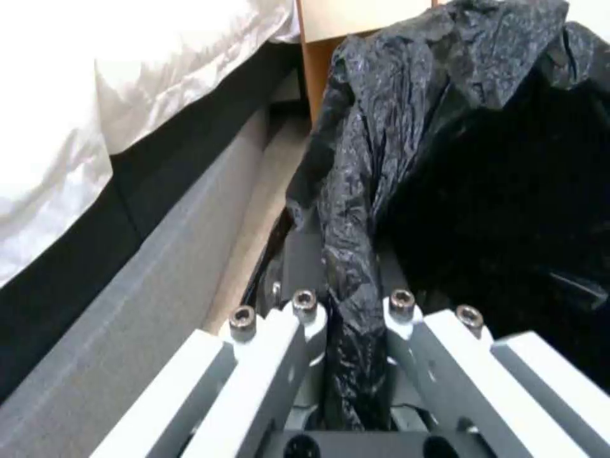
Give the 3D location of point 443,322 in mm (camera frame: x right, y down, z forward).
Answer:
(36, 18, 80)

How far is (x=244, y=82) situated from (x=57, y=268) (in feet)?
1.82

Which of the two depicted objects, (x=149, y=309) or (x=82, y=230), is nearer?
(x=82, y=230)

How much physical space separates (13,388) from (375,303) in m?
0.45

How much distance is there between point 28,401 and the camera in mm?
349

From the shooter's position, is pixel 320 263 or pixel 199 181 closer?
pixel 320 263

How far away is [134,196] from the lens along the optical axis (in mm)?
494

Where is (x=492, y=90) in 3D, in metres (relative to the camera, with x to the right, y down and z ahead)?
(0.072, -0.040, 0.117)

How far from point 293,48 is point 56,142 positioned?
0.94 metres

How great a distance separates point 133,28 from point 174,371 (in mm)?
465

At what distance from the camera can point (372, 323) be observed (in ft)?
0.29

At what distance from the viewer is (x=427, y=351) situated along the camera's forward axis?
0.08m

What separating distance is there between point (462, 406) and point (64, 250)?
0.47 m

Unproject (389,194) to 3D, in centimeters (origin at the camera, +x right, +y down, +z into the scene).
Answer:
(3.1, -0.9, 11.3)

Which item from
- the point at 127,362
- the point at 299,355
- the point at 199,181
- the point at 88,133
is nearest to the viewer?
the point at 299,355

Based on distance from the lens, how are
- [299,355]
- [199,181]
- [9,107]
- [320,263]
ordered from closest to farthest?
[299,355] < [320,263] < [9,107] < [199,181]

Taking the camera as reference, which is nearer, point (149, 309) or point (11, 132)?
point (11, 132)

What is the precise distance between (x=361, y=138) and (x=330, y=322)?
0.05m

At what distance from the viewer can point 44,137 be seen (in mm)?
315

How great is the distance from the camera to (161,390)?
69 millimetres

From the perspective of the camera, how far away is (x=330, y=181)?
11.7 centimetres

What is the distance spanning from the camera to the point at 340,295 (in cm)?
9.4

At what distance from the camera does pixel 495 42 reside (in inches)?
4.76
